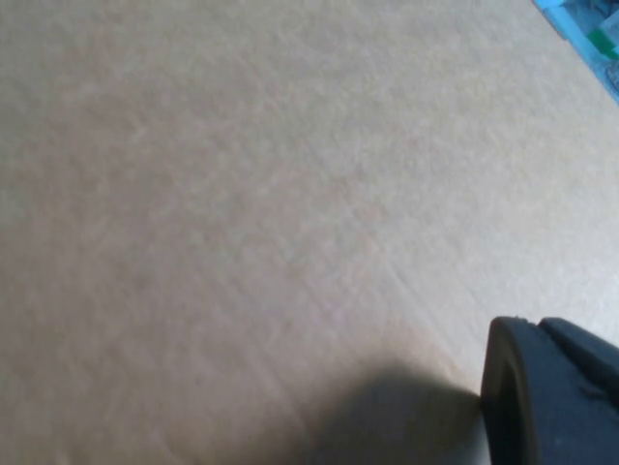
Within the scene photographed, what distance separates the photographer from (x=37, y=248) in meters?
0.091

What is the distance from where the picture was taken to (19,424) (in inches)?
3.14

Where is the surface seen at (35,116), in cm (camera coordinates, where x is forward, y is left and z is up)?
(9.9, 4.5, 2.1)

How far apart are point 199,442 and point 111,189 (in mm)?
45

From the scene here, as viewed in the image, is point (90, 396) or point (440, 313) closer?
point (90, 396)

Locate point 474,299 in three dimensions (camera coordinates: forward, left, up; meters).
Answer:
(0.141, -0.041, -0.014)

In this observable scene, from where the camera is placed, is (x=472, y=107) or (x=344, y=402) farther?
(x=472, y=107)

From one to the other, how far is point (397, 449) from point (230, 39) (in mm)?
94

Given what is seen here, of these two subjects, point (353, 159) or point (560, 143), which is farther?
point (560, 143)

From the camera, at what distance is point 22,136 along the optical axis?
9.7cm

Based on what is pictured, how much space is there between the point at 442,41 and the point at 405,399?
119mm

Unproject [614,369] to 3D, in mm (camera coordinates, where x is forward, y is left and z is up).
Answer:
(93, -49, -20)

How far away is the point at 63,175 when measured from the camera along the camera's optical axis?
0.098 m

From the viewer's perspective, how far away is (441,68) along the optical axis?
179 mm

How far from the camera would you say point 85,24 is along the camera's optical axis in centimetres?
11.3

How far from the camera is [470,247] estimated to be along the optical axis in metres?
0.150

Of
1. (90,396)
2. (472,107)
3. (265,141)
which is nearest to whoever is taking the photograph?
(90,396)

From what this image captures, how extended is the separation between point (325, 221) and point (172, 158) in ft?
0.115

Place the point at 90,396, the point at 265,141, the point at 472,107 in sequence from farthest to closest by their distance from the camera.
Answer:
the point at 472,107, the point at 265,141, the point at 90,396

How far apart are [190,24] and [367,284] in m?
0.068

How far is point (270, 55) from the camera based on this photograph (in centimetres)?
13.8

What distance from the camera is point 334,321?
4.57 inches
